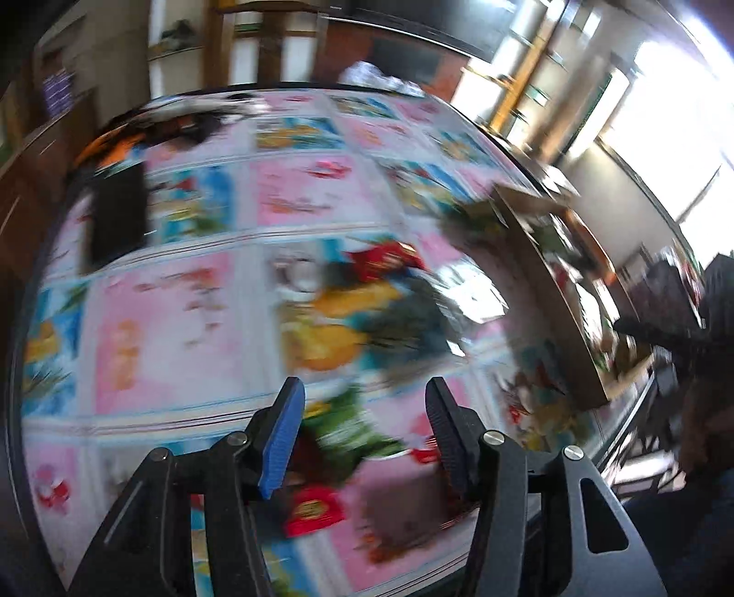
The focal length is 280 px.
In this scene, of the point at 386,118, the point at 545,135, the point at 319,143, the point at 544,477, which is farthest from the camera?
the point at 545,135

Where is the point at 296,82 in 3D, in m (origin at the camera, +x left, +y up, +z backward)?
(0.159, 0.519, -0.480)

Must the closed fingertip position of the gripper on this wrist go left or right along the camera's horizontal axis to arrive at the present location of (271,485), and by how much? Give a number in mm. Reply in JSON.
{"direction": "left", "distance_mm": 27}

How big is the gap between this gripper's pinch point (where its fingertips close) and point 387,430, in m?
0.063

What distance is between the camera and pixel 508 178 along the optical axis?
42.9 centimetres

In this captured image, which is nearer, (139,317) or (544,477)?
(544,477)

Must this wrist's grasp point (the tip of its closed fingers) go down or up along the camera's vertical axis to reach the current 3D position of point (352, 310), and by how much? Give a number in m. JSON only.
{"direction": "up", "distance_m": 0.034}

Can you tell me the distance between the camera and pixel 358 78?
1.092 meters

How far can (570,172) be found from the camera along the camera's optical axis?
2.256 m

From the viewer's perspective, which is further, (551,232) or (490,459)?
(551,232)

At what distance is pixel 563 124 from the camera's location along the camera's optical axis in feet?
5.982

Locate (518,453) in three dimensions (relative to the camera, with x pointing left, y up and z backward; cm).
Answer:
(-4.4, -4.1, -6.5)

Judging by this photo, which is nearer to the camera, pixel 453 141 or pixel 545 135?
pixel 453 141

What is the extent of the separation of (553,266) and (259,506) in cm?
37.5

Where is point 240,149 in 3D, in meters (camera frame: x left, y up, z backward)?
(0.160, 0.203, -0.293)

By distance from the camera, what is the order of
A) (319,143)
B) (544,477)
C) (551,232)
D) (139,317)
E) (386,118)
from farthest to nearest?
(386,118)
(319,143)
(551,232)
(139,317)
(544,477)

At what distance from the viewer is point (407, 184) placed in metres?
0.323

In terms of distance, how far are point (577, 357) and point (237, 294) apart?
31.5cm

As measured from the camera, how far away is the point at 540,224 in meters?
0.356

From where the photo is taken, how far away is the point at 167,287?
182mm

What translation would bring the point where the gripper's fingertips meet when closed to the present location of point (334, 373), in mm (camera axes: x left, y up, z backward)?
(21, -8, -54)

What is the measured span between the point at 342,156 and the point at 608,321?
408 millimetres

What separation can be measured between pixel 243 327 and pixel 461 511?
0.201 meters

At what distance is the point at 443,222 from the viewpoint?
0.299 meters

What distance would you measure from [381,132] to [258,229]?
0.299 meters

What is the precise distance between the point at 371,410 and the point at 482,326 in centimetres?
12.7

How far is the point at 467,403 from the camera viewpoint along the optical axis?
0.195 m
